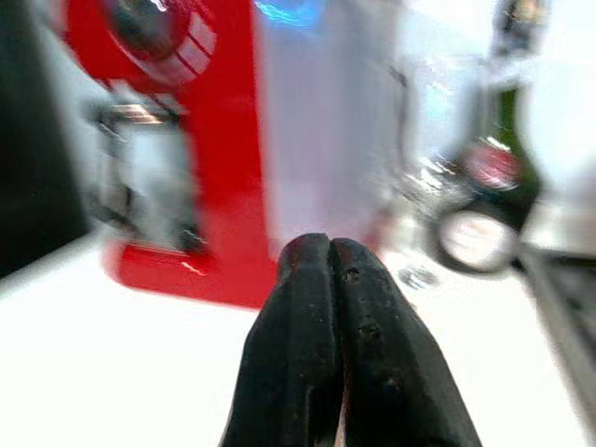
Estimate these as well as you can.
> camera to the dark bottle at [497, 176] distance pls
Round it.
0.31 m.
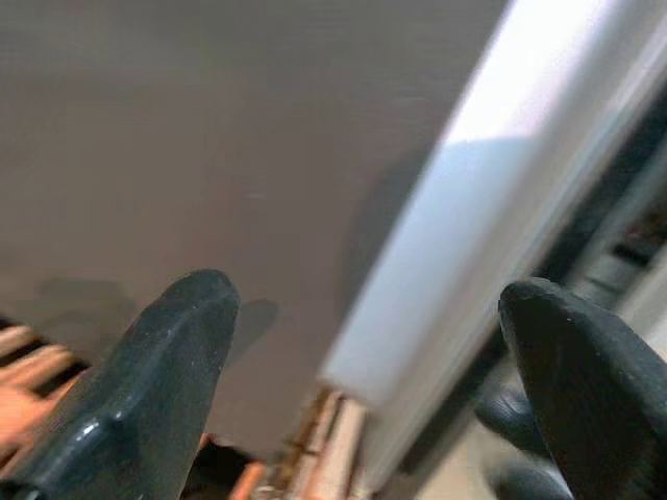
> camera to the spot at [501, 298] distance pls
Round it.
0.10 m.
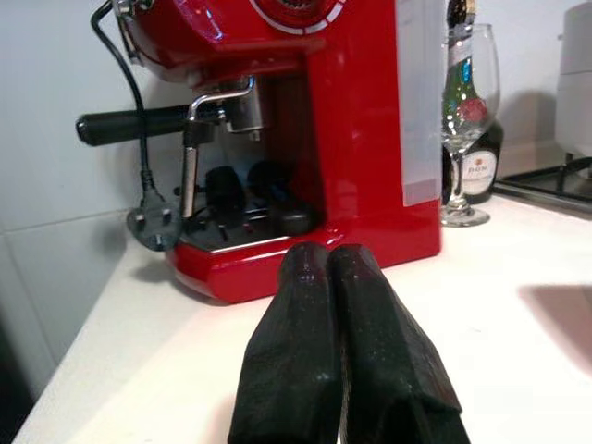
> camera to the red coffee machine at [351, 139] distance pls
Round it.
0.29 m.
